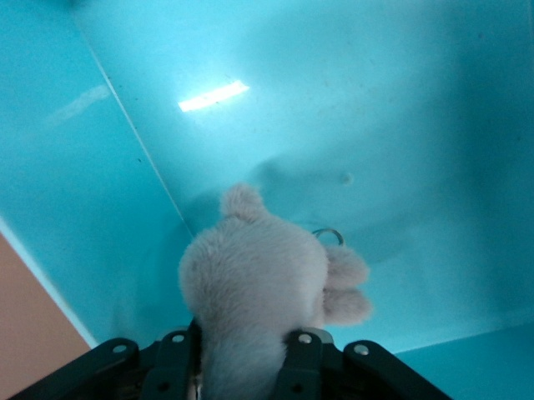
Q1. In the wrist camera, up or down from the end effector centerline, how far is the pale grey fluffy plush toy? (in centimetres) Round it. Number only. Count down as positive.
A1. -3

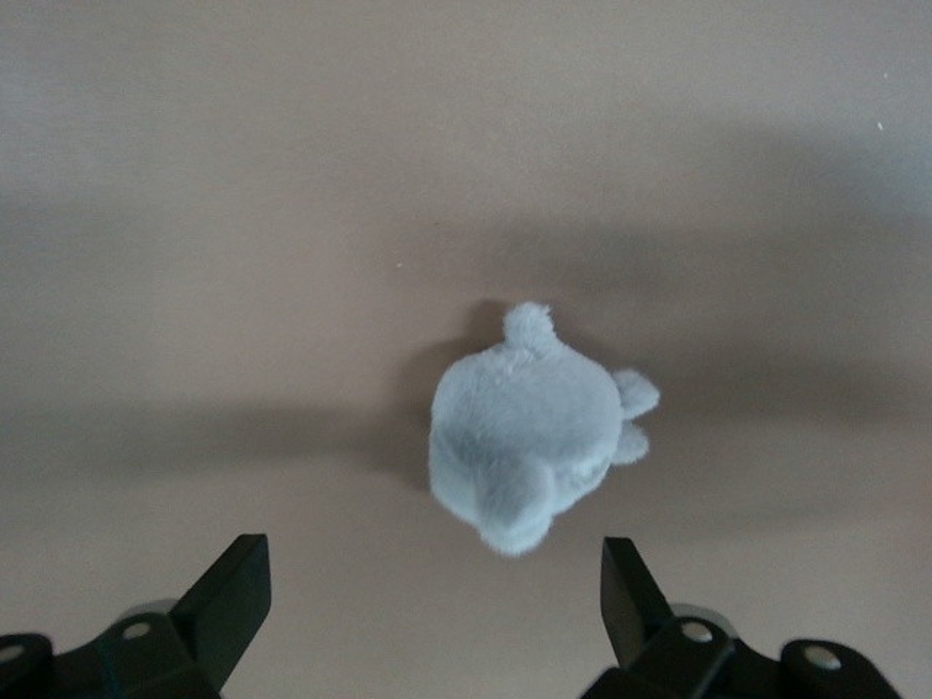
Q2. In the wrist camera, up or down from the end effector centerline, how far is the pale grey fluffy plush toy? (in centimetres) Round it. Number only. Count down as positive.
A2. -3

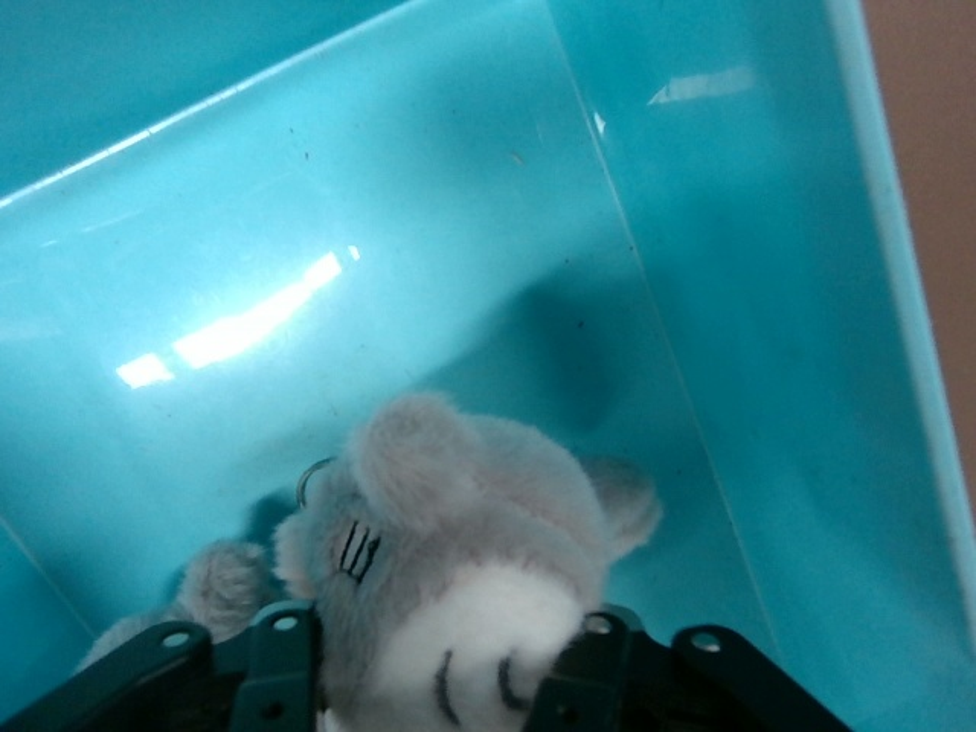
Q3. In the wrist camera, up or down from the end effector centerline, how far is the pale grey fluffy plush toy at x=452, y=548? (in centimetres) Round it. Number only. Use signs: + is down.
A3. -4

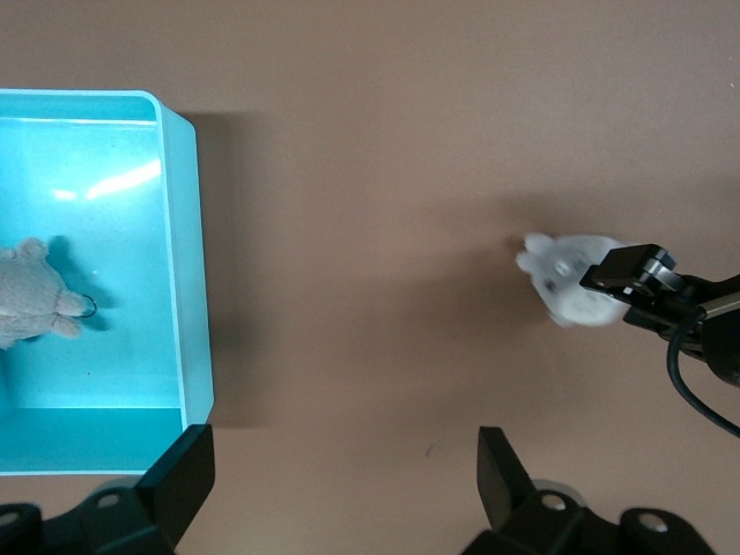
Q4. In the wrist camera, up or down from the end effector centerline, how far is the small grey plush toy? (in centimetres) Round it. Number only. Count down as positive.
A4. -2

